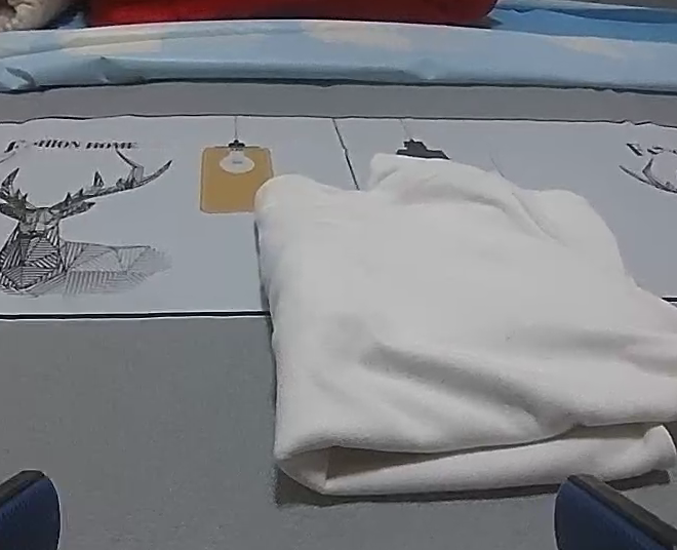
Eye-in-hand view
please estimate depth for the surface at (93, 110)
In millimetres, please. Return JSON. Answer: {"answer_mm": 738}
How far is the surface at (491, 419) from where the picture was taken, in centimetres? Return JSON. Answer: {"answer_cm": 36.8}
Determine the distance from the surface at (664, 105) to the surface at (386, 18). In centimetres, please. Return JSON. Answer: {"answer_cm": 39.2}
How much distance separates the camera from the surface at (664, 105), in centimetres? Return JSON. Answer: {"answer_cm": 87.1}
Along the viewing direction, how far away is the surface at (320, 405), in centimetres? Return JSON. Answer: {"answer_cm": 35.3}
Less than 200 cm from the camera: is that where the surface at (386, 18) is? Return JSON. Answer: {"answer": true}
